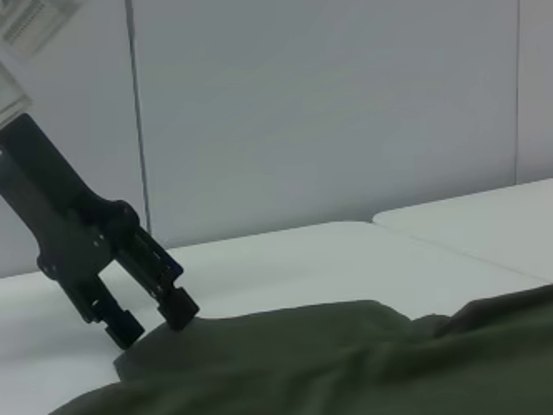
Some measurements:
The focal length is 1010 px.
> If you stretched a string from point (x=487, y=267) straight to point (x=395, y=17), how long would it be, in cm?
About 28.6 centimeters apart.
> How far is point (x=229, y=209) from point (x=9, y=242), in cm?
Close to 19.9 centimeters.
> Please estimate how far point (x=265, y=307) lies from point (x=75, y=32). Answer in cm.
approx 28.5 centimeters
> Camera-to-point (x=34, y=392) range, in cm?
About 57.8 centimeters.
> Need the closer of point (x=75, y=32) and point (x=395, y=17) to the camera.
It's point (x=75, y=32).
> which is deeper point (x=265, y=307) or point (x=9, y=242)
Probably point (x=9, y=242).
> checking depth order, point (x=487, y=267) or point (x=229, y=209) nearer the camera?
Point (x=487, y=267) sits closer.
